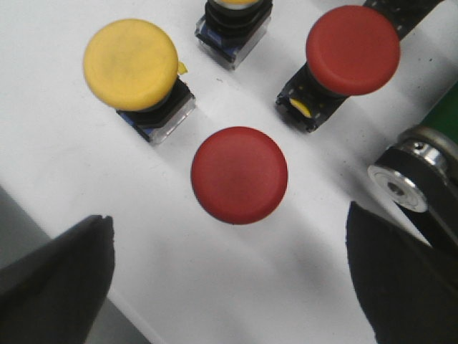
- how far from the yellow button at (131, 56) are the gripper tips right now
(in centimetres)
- approximately 8.7 cm
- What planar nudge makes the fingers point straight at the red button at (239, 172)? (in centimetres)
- 0.5 cm right; 1.8 cm up
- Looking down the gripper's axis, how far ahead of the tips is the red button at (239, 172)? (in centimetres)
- approximately 2.9 cm
